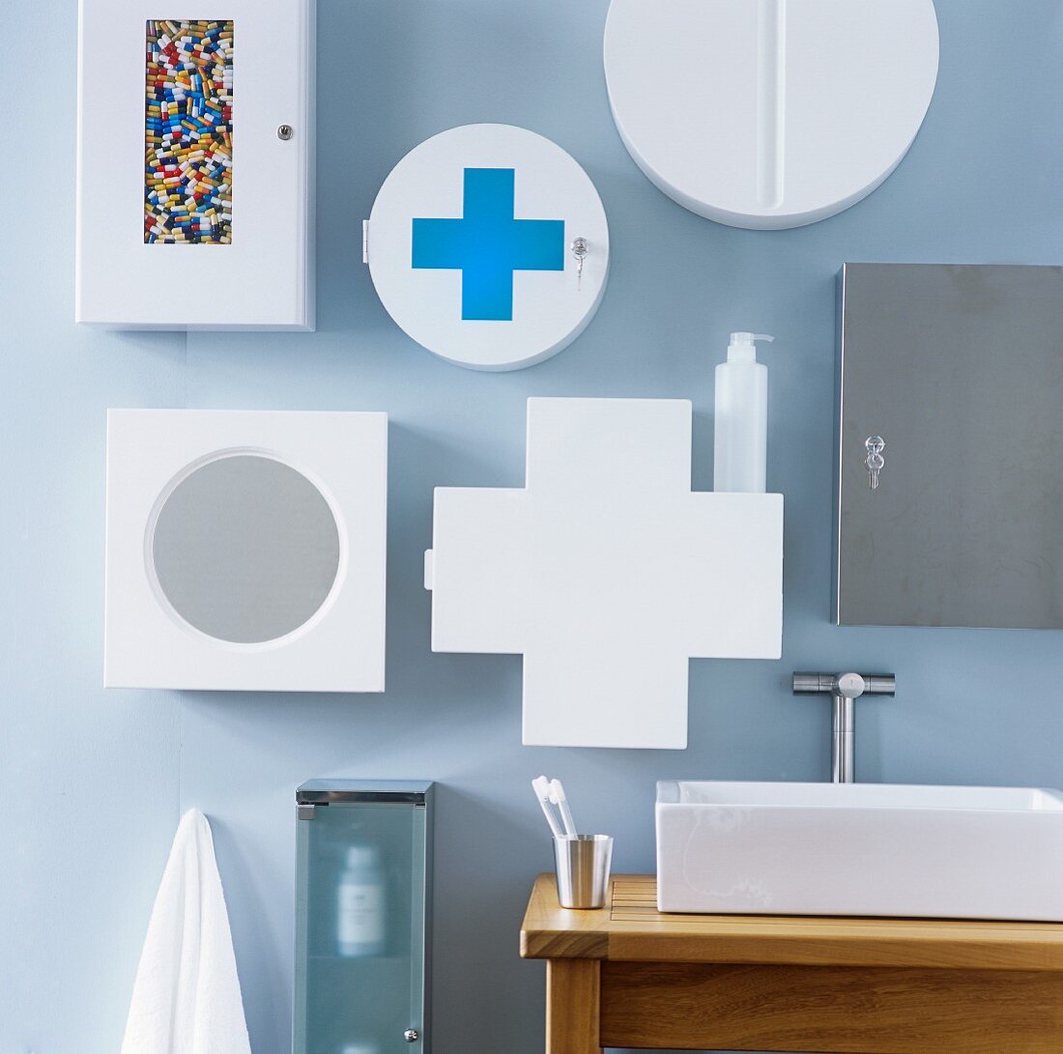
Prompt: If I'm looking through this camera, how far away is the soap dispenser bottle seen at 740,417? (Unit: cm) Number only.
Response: 239

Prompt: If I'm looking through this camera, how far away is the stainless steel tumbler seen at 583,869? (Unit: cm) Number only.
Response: 223

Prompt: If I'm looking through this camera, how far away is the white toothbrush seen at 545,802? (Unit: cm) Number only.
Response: 231

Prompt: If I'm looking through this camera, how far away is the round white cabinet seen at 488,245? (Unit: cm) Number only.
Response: 241

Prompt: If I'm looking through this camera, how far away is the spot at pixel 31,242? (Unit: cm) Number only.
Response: 251

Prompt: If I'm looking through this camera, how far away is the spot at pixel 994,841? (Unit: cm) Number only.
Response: 219

